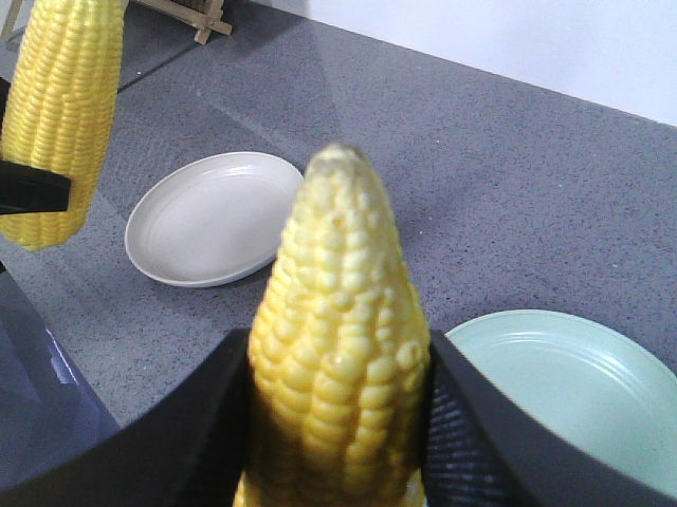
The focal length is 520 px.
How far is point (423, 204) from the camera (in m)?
0.55
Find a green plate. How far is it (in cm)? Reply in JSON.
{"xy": [571, 392], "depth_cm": 37.8}
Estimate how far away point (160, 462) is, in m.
0.07
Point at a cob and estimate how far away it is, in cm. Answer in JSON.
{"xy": [339, 350], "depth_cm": 8.9}
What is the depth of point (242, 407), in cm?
9.8
